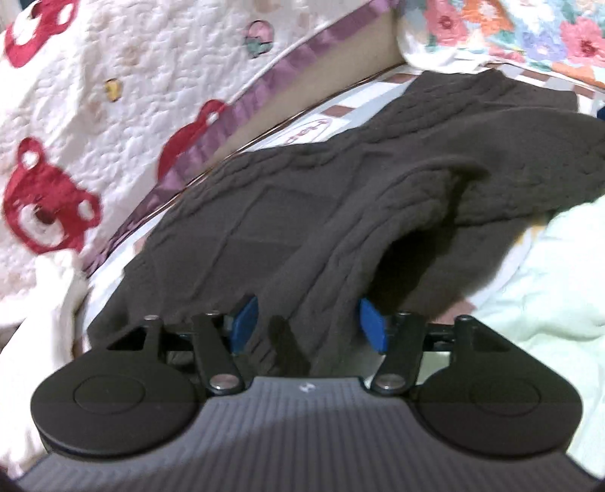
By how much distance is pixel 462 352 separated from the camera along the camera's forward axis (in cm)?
6.5

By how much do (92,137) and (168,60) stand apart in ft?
0.640

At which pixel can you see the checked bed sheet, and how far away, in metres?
[340, 109], 0.529 metres

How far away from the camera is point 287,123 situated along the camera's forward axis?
0.561 metres

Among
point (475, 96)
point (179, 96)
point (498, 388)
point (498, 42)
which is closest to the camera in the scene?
point (498, 388)

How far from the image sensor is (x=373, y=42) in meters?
0.575

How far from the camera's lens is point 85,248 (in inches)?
17.79

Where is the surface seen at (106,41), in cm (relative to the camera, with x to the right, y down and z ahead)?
(-34.6, -33.9, 31.3)

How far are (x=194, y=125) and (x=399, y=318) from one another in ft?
1.677

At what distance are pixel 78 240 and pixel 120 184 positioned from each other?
152 millimetres

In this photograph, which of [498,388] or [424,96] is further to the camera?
[424,96]

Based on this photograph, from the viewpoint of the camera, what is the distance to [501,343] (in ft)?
0.223

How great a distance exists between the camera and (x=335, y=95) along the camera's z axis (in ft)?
1.946

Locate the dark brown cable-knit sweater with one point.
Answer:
[302, 212]

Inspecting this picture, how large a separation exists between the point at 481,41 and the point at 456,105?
0.513 m

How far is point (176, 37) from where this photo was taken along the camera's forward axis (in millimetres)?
378

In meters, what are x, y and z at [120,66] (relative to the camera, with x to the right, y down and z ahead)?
(-0.324, -0.296, 0.351)

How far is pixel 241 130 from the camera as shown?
0.532m

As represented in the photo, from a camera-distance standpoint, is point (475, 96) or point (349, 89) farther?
point (349, 89)
